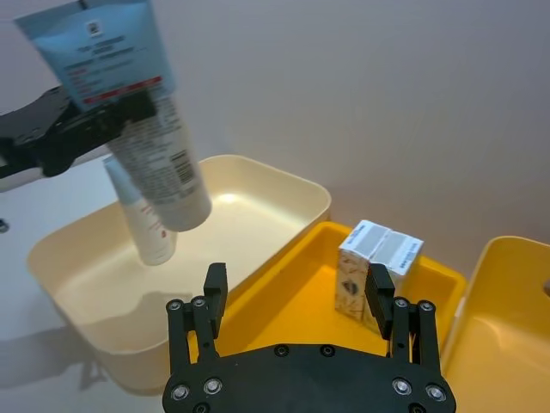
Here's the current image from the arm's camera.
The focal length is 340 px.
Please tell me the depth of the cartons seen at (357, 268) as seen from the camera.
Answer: roughly 0.348 m
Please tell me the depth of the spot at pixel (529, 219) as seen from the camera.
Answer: roughly 0.340 m
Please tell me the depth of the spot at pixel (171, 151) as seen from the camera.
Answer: roughly 0.252 m
